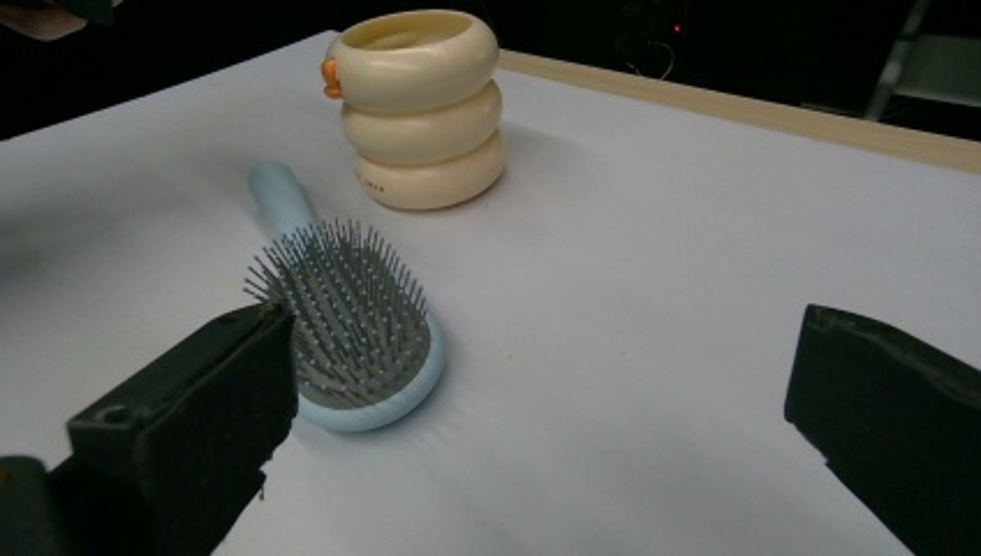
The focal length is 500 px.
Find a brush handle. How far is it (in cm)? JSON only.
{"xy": [274, 186], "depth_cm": 31.8}
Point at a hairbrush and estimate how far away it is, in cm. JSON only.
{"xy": [329, 272], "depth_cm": 22.2}
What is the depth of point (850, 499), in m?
0.170
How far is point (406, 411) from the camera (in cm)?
20.5
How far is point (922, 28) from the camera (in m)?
1.217
